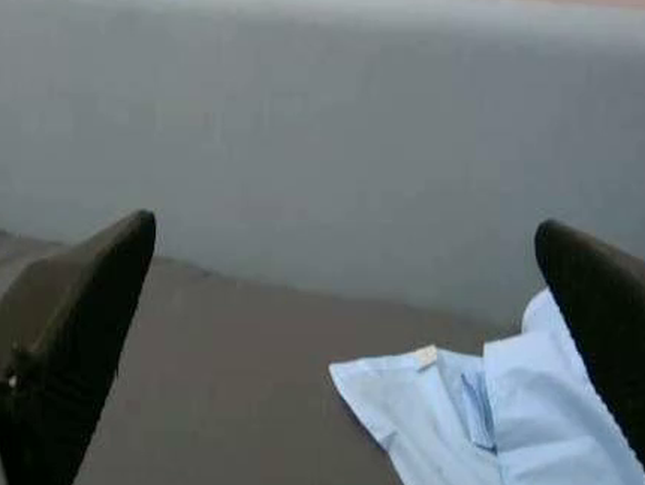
1. At what distance from the camera does the shirt at (518, 449) appear, in mm?
About 512 millimeters.
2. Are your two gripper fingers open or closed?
They are open, with a wide gap between them.
3. is the camera less than 500 millimeters away from the surface at (431, 342)
No.
4. Between the surface at (57, 136) and the shirt at (518, 449), how far is it, in mm?
About 796 millimeters.
5. Looking at this photo, what's the depth of the surface at (0, 222), in mm?
About 903 millimeters.
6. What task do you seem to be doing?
Picking up or handling a light blue garment
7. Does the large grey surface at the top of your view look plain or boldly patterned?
It looks plain, with no bold pattern.
